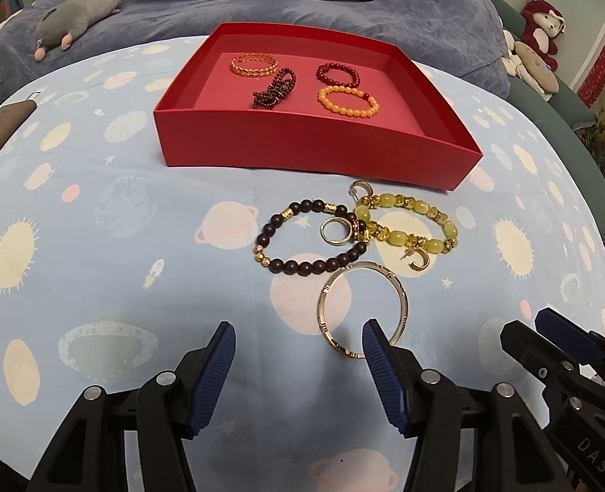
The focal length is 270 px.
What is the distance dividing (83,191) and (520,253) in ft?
1.307

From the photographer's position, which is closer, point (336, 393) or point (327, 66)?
point (336, 393)

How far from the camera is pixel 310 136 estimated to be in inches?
6.46

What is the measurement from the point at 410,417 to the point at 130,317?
0.480ft

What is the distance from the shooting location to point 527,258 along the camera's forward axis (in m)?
0.205

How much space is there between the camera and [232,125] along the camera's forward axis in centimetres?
15.2

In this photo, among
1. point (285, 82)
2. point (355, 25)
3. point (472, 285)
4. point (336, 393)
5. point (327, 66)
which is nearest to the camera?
point (336, 393)

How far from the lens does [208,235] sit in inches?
6.27

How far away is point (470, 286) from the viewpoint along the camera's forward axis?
0.578 ft

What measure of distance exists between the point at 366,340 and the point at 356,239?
2.78 inches

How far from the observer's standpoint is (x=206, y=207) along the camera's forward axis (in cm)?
16.8

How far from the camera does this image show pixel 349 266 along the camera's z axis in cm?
16.4

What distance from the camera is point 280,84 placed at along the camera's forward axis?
0.749 ft

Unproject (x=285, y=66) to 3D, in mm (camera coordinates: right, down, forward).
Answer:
(-20, -227, 286)

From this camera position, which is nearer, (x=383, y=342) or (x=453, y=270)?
(x=383, y=342)

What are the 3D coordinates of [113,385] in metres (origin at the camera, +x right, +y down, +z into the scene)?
(-0.105, 0.077, 0.108)

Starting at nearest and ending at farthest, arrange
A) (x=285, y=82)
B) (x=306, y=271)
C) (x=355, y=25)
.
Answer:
(x=306, y=271)
(x=285, y=82)
(x=355, y=25)

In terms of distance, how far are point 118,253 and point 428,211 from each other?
22.7cm

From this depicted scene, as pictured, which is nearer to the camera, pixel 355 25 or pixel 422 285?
pixel 422 285

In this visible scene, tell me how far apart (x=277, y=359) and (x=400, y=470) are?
0.101m

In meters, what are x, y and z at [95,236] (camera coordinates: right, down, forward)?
(-0.142, -0.008, 0.145)

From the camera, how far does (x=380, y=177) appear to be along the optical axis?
20.1cm

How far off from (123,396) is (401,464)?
0.146m
